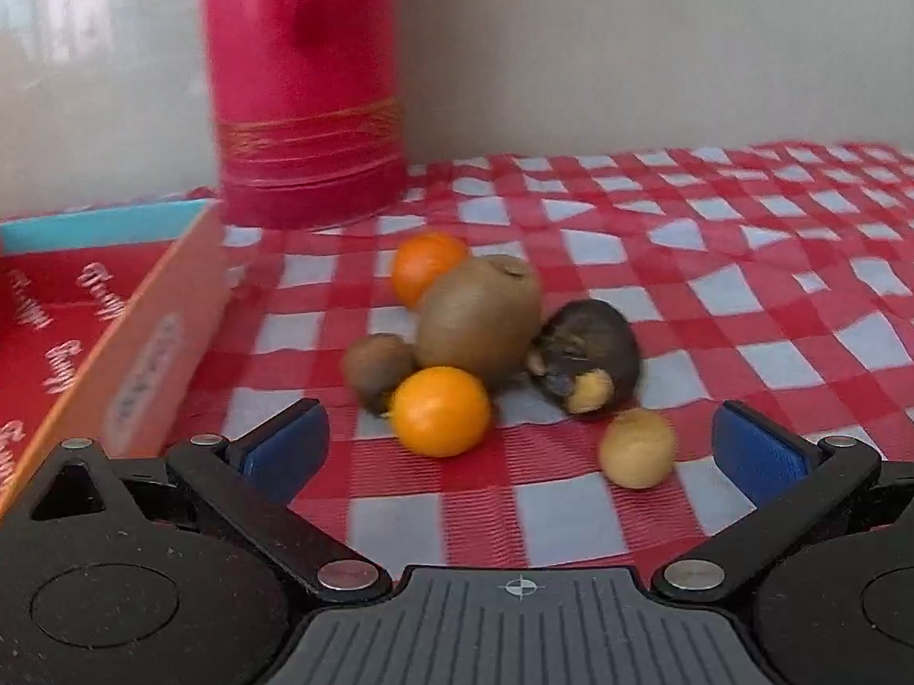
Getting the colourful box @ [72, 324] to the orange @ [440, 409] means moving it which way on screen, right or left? Right.
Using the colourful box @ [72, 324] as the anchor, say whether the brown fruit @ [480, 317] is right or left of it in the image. Right.
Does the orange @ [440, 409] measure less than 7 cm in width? Yes.
